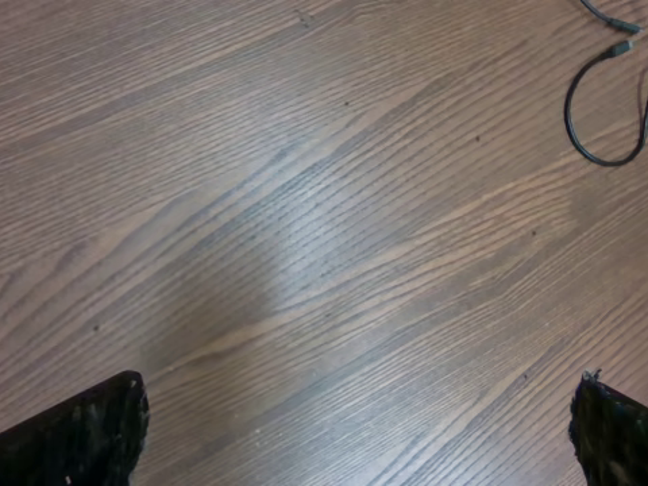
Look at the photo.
closer to camera (point (154, 357) vs point (134, 411)) = point (134, 411)
point (380, 367) depth value = 15.4 in
point (73, 208) range from camera = 14.5 in
measured depth of point (22, 335) = 14.2 in
estimated depth of point (92, 355) = 14.4 in
distance camera to point (479, 413) = 15.8 in
